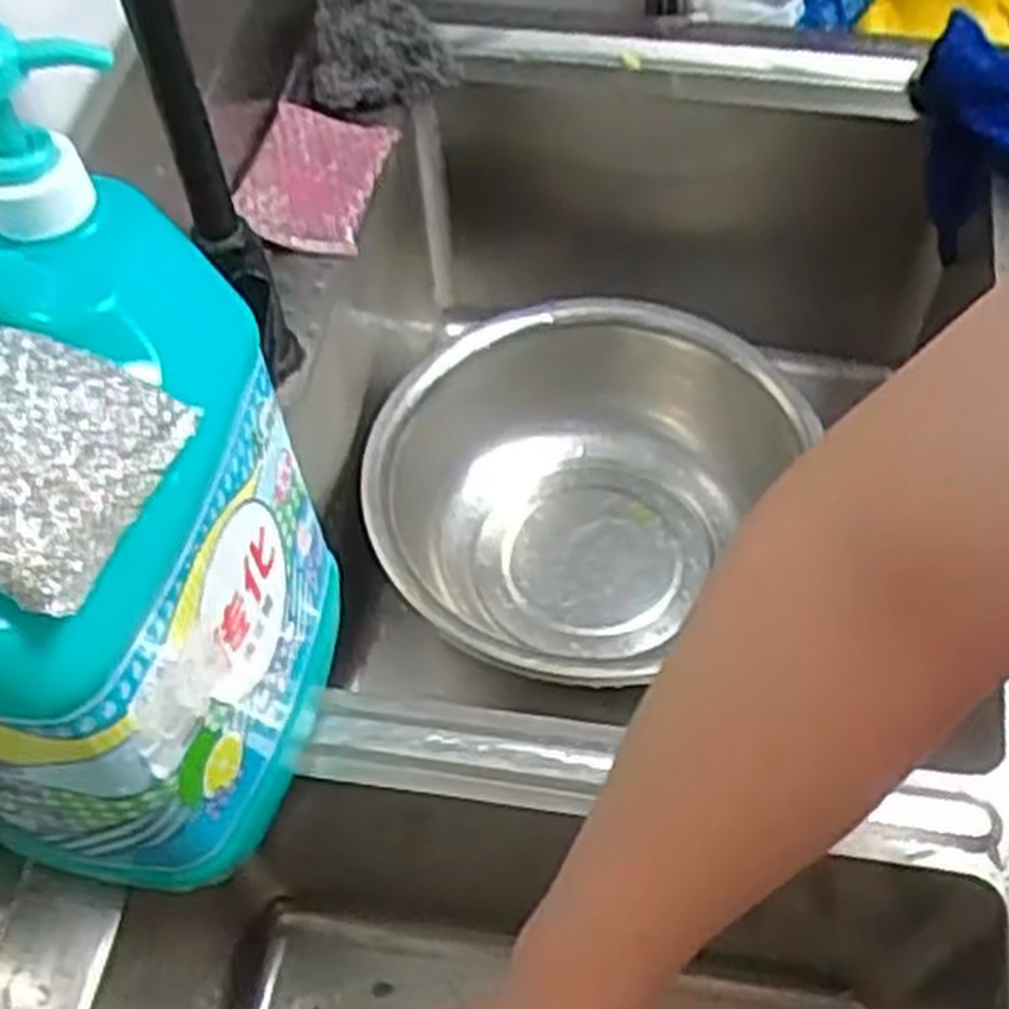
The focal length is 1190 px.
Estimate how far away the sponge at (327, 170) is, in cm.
79.9
